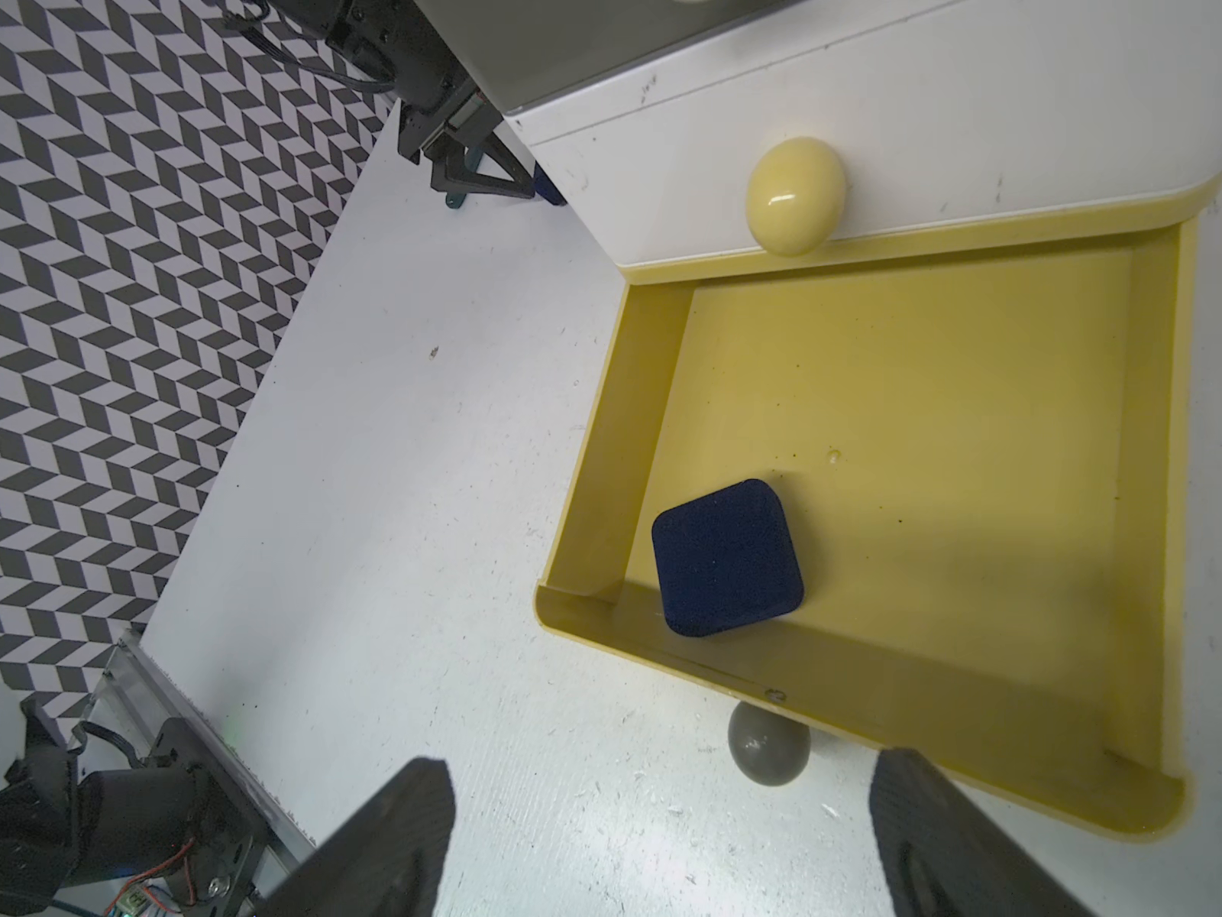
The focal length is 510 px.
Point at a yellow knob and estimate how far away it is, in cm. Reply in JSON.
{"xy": [796, 183], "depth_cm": 14.1}
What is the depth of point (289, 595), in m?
0.409
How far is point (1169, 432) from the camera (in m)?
0.135
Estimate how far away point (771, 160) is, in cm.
14.5
